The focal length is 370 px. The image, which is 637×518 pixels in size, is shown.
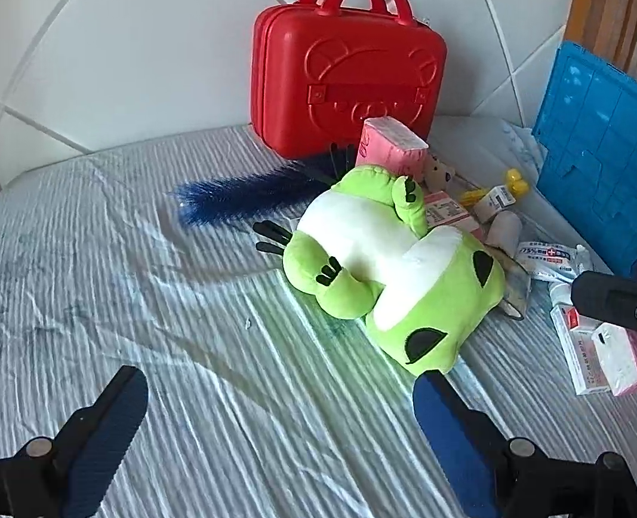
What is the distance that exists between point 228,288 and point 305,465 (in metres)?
0.187

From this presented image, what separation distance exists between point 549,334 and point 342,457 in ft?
0.955

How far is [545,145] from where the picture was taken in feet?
1.755

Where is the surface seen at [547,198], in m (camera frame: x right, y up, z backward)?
(0.432, 0.112, -0.580)

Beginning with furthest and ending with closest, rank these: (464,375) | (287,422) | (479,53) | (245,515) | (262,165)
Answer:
(479,53), (262,165), (464,375), (287,422), (245,515)

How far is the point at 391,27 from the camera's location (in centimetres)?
43.0

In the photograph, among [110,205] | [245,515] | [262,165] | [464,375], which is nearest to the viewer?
[245,515]

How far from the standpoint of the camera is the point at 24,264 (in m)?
0.339

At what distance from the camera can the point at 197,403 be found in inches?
10.73

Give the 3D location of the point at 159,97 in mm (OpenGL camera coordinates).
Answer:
(-257, 273, -526)

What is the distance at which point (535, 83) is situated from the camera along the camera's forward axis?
878mm

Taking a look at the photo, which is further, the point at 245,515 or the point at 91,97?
the point at 91,97

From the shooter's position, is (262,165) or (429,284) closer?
(429,284)

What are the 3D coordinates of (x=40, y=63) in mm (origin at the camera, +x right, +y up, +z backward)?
(-415, 310, -381)

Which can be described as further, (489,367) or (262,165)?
(262,165)

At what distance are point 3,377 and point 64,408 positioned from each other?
0.085 metres

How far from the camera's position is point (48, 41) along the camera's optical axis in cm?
36.5

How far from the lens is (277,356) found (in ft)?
1.030

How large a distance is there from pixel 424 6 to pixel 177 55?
500mm

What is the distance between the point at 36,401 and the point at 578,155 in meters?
0.777

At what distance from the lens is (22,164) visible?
0.468 meters

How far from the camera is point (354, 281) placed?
0.987 feet

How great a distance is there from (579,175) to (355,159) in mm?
386
